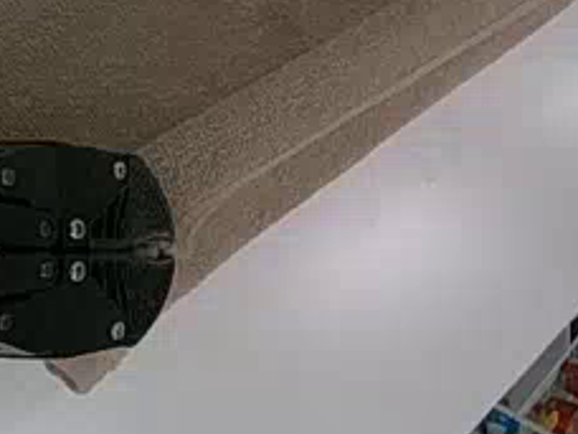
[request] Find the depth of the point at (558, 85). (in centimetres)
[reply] About 45.2 cm
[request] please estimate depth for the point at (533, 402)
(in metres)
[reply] About 1.549 m
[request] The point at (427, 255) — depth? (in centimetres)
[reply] About 40.2 cm
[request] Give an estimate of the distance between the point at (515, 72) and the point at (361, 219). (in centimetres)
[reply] About 18.1 cm
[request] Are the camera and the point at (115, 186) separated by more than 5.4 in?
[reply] Yes
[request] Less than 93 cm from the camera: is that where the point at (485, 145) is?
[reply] Yes
